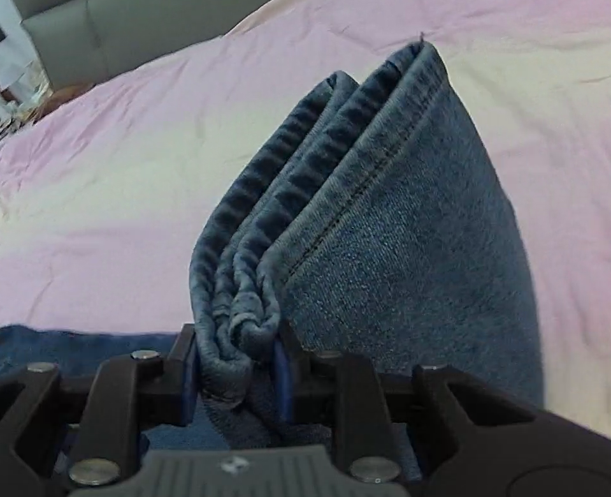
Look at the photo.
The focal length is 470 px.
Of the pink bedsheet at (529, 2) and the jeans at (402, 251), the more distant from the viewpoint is the pink bedsheet.
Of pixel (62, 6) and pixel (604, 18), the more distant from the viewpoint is pixel (62, 6).
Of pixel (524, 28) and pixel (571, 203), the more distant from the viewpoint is pixel (524, 28).
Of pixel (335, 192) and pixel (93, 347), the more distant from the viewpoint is pixel (93, 347).
